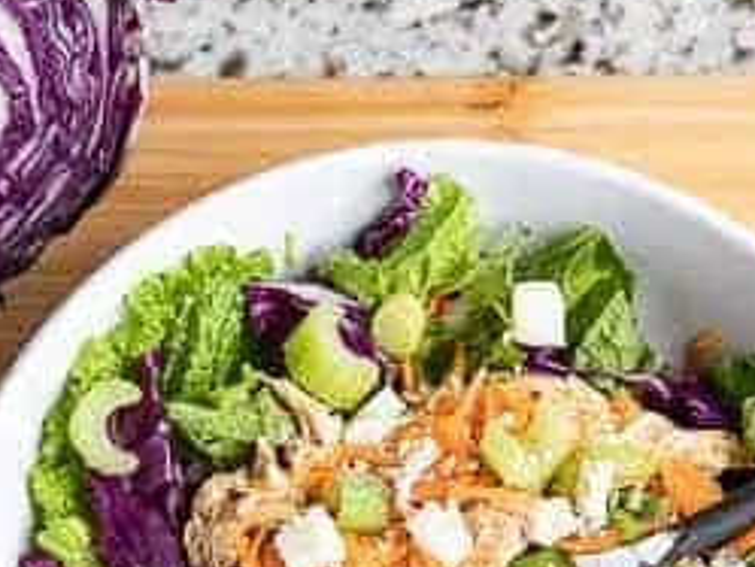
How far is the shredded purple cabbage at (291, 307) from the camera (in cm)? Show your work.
Edge pixels: (244, 320), (370, 315)
Real size ≈ 2.8 cm
Size in the image = √((370 - 244)² + (320 - 315)²) = 126 px
Focal length ≈ 3460 px
Distance from the camera = focal length · real size / size in the image = 3460 · 2.8 / 126 = 76.9 cm
